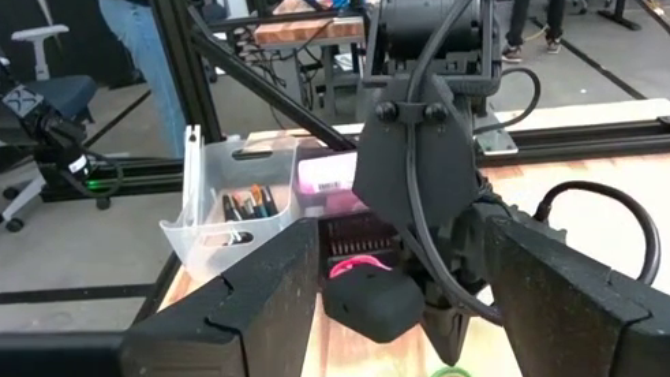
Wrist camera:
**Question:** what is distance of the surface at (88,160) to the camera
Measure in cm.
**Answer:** 75 cm

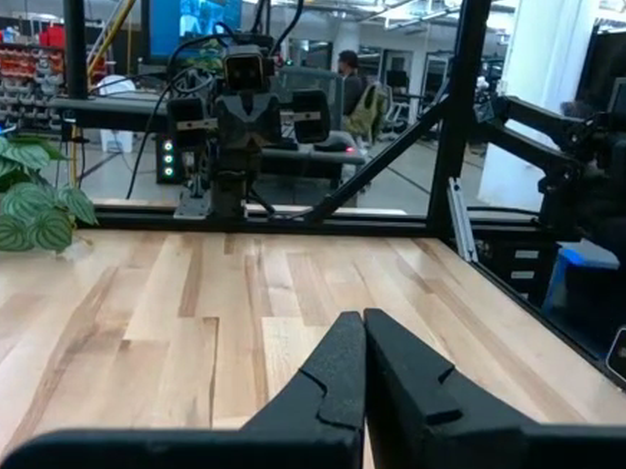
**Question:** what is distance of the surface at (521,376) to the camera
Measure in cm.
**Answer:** 41 cm

